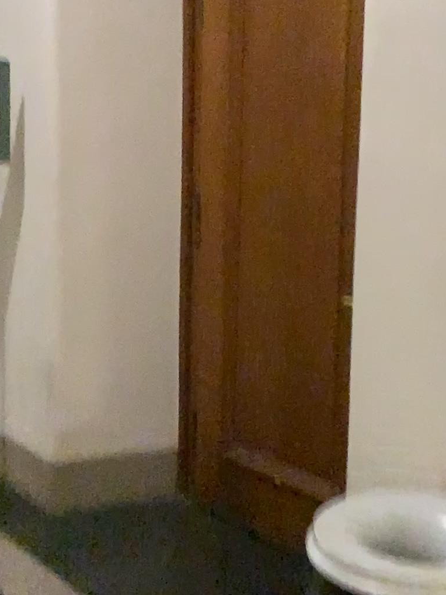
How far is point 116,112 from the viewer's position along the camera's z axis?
12.0 feet

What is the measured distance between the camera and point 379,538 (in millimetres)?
2026

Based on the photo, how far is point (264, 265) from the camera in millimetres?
3442

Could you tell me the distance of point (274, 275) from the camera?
341 centimetres

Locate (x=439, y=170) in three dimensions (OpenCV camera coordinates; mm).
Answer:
(493, -290, 2085)

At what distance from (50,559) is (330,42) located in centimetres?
213

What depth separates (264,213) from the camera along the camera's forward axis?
11.2ft

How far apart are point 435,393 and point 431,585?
1.79 ft

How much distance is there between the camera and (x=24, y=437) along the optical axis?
4003 millimetres

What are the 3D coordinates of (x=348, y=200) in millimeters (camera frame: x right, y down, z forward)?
(420, -325, 3098)

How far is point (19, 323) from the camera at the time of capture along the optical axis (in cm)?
394

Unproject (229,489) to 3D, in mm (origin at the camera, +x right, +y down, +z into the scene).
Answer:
(29, 768, 3743)

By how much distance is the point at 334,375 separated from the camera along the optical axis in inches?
126

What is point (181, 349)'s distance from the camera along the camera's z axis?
3.90m
